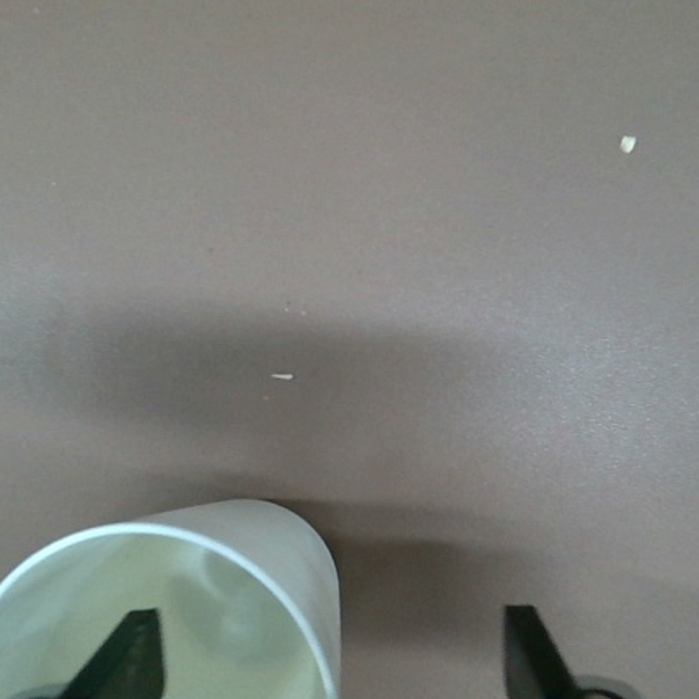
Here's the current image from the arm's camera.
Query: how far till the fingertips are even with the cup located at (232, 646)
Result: 34 millimeters
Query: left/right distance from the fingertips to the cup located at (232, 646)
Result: 34 millimeters left
